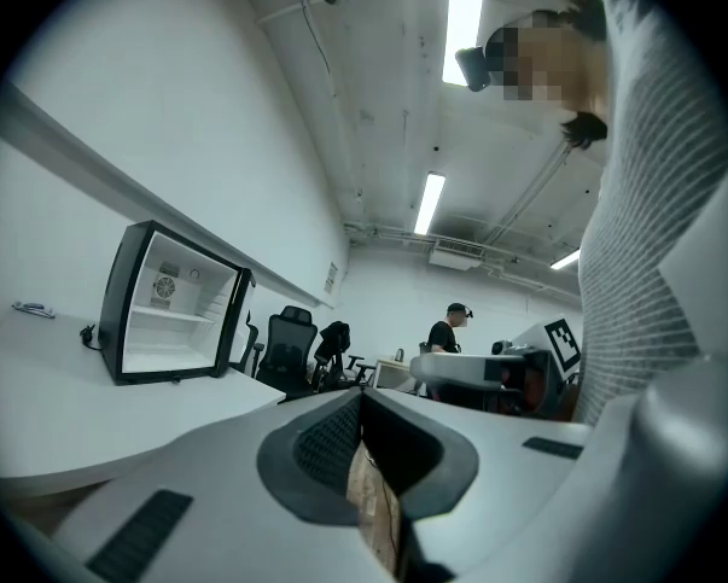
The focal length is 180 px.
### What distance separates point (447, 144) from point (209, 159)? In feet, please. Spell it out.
eight feet

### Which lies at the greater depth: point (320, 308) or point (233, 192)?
point (320, 308)

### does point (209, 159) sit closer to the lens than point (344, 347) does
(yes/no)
yes

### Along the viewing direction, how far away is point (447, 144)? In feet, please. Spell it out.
six feet

